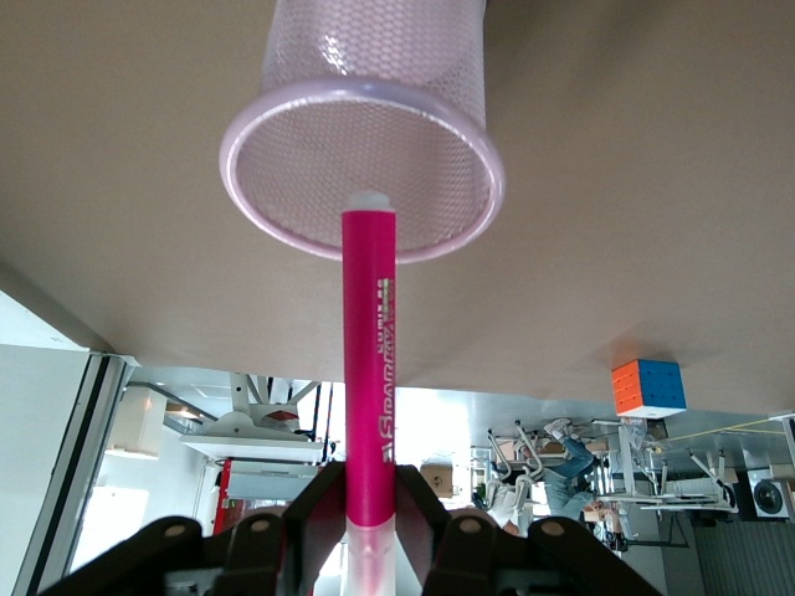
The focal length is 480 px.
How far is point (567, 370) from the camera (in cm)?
64.8
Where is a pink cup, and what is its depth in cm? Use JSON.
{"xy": [250, 123], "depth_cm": 12.6}
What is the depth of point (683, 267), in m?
0.379
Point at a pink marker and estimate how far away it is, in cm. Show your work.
Position in the image: (369, 347)
Edge pixels: (345, 392), (394, 392)
Size in the image = 394 - 345 = 49 px
Physical size ≈ 1.4 cm
Depth = focal length × physical size / size in the image = 480 × 1.4 / 49 = 13.7 cm
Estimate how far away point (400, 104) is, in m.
0.116
